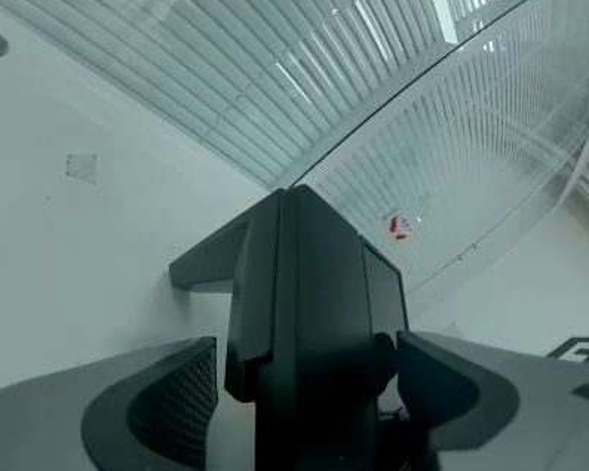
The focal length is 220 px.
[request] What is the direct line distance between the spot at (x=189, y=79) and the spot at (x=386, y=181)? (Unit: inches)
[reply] 17.1
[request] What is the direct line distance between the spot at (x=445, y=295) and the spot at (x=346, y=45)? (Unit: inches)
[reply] 77.4
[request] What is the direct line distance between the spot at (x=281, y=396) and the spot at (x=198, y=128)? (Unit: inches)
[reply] 13.1
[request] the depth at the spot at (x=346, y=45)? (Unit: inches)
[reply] 10.2
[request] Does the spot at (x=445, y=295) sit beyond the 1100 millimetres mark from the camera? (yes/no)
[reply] yes
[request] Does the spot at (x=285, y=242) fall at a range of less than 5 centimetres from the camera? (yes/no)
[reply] no
